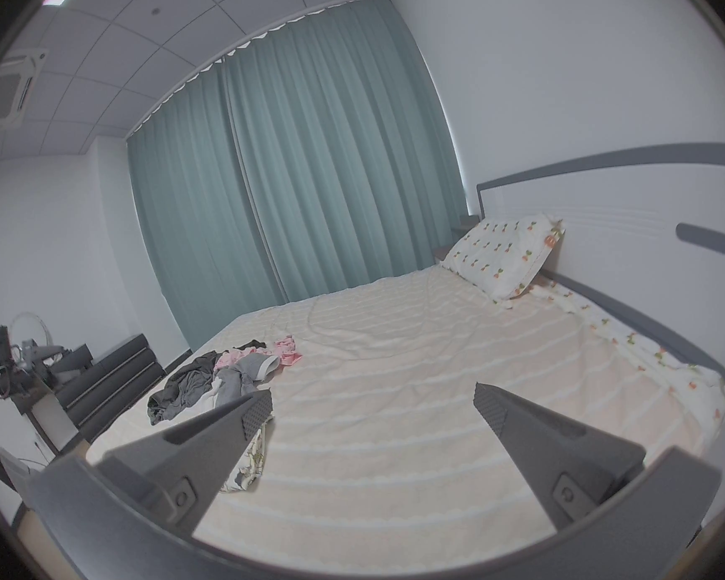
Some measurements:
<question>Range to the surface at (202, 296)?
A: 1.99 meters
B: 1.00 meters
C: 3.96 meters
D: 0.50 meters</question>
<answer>A: 1.99 meters</answer>
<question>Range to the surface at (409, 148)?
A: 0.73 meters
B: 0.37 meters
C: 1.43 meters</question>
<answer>C: 1.43 meters</answer>
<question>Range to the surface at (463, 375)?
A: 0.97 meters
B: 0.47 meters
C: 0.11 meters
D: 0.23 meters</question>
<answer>B: 0.47 meters</answer>
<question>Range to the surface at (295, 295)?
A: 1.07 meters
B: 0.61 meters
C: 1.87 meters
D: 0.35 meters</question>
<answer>C: 1.87 meters</answer>
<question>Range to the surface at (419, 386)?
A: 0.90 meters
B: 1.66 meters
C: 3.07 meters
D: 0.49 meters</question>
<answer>D: 0.49 meters</answer>
